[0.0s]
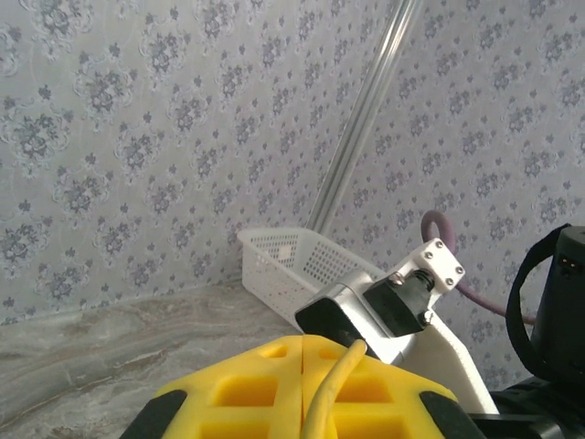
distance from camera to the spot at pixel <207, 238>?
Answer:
64.5 cm
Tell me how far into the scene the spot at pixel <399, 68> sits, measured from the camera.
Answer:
78.0 cm
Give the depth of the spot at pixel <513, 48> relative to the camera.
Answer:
65.5 cm
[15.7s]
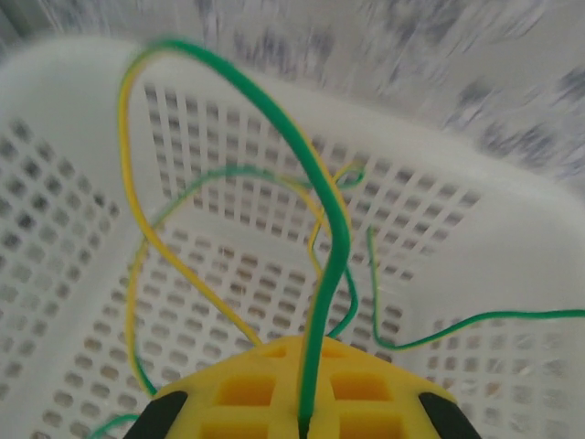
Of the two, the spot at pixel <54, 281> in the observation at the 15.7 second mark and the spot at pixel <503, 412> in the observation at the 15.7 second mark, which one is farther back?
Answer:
The spot at pixel <54, 281> in the observation at the 15.7 second mark
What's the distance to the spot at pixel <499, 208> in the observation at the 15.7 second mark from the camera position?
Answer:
15.0 cm
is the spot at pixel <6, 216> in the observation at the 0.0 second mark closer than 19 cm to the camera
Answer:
No
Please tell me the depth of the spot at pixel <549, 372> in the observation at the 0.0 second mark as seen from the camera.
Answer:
15.7 cm
